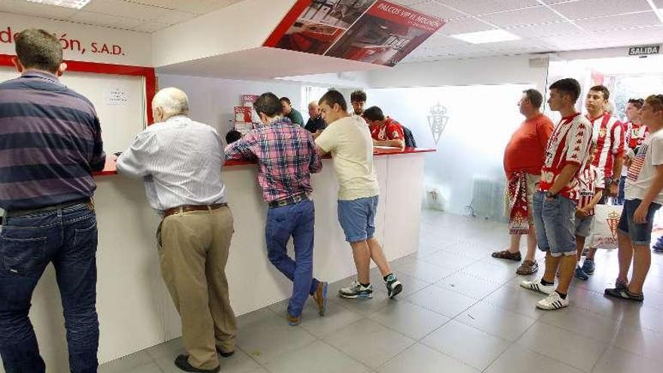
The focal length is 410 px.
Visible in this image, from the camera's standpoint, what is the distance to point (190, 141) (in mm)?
1962

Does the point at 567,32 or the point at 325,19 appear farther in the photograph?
the point at 567,32

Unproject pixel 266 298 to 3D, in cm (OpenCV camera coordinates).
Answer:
(-47, 80, 293)

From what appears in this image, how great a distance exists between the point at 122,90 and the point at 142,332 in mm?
3472

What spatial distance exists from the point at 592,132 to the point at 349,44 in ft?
7.36

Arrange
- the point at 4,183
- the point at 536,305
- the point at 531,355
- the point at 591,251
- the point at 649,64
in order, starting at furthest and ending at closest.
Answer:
the point at 649,64, the point at 591,251, the point at 536,305, the point at 531,355, the point at 4,183

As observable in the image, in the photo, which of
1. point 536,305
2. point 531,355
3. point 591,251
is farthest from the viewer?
point 591,251

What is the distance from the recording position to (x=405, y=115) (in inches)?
277

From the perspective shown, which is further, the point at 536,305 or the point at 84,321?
the point at 536,305

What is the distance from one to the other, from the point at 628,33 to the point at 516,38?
1.23 meters

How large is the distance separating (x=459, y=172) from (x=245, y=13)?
13.7ft

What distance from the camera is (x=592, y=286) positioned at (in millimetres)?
3482

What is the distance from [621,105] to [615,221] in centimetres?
657

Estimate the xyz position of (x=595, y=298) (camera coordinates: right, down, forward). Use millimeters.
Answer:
(2089, 888, 3229)

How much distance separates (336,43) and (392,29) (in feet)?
2.05

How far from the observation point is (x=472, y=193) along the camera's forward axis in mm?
6230

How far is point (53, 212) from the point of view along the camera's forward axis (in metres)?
1.63

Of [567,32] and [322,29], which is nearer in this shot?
[322,29]

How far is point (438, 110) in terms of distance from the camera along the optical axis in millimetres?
6605

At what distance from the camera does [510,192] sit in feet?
12.7

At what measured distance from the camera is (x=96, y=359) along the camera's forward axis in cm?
189

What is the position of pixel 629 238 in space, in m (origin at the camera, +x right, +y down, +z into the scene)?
(2.38, 0.42, 3.26)

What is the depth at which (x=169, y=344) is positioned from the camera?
243cm
